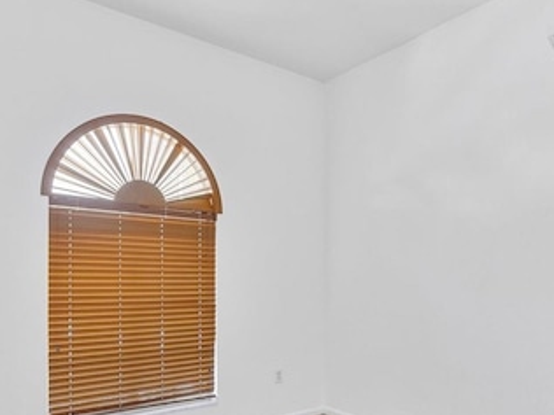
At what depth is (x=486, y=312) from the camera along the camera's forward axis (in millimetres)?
2939

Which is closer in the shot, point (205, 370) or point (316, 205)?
point (205, 370)

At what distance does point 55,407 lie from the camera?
2.94 m

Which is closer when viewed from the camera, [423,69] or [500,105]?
[500,105]

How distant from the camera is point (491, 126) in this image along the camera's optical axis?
3.05 metres

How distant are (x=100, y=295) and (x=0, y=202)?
0.75 meters

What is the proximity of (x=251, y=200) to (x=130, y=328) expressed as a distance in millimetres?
1287

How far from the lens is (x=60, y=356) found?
2.98 meters

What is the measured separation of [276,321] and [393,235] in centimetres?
113

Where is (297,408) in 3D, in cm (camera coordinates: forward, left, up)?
(392, -17, -163)

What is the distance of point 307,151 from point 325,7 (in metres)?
1.25

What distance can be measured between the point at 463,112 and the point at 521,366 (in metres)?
1.59

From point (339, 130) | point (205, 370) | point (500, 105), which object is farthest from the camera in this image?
point (339, 130)

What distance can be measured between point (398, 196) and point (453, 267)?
0.69 metres

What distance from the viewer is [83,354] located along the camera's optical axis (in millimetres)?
3058

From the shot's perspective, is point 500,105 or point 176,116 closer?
point 500,105

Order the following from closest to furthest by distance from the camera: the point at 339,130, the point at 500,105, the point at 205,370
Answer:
the point at 500,105 → the point at 205,370 → the point at 339,130

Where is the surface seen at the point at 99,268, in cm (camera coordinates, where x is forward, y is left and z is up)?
(318, 109, -39)

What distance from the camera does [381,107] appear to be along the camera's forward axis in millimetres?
3876

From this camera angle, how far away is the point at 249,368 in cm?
372

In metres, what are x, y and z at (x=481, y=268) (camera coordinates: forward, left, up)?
(3.01, -1.25, -0.38)

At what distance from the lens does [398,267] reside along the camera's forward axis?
3.57 m

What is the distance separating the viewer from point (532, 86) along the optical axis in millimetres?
2857
